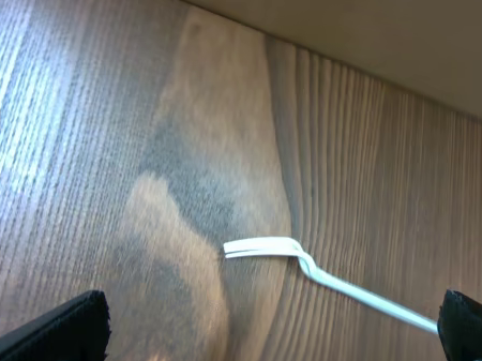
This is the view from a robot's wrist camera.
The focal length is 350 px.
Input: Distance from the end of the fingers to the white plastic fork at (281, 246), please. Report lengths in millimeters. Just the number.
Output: 120
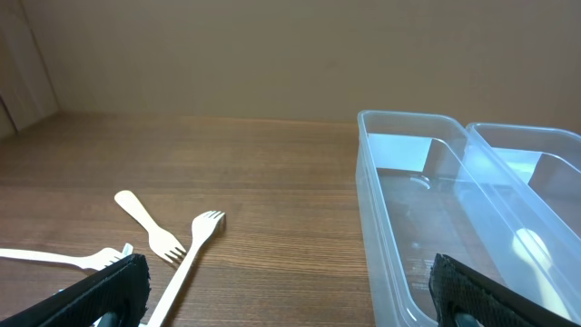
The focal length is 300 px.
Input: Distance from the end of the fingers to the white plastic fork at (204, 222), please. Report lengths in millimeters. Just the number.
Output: 259
